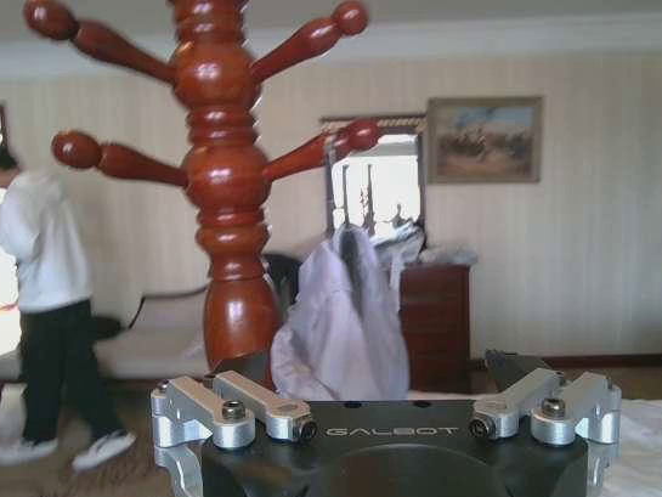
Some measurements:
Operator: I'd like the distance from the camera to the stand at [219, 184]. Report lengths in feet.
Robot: 1.5
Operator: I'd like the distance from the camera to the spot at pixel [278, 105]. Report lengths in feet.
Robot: 11.5
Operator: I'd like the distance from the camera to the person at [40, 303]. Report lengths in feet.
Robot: 8.1
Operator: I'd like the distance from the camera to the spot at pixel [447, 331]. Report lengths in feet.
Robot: 10.1
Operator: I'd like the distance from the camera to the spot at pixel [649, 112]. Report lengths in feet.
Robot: 10.8
